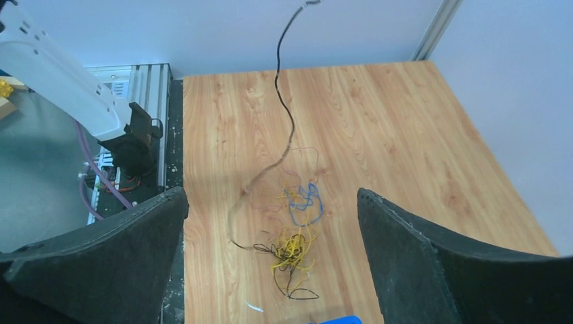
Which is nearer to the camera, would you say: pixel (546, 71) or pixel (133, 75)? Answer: Pixel (546, 71)
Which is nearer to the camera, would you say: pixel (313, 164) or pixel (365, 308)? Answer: Pixel (365, 308)
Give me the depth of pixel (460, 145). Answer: 686 millimeters
